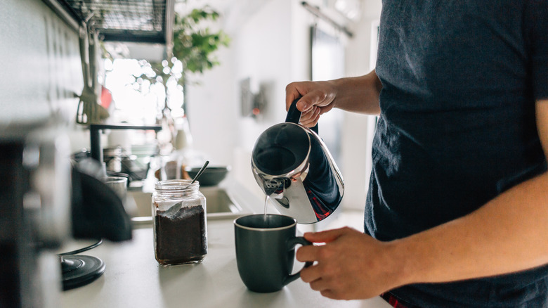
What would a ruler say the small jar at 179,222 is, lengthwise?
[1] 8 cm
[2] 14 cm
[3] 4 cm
2
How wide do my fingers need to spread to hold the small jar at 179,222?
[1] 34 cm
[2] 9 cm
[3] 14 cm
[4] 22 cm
2
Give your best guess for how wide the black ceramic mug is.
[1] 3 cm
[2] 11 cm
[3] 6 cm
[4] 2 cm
2
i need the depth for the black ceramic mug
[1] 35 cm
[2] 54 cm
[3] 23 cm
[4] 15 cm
2
